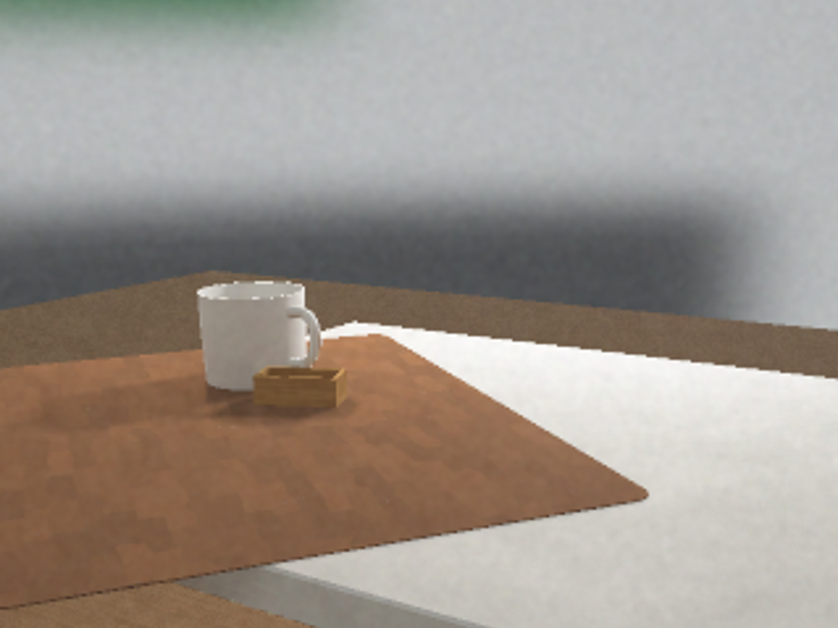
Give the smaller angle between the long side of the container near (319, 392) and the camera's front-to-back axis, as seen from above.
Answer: 79°
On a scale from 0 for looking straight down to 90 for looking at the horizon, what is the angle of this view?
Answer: 79°
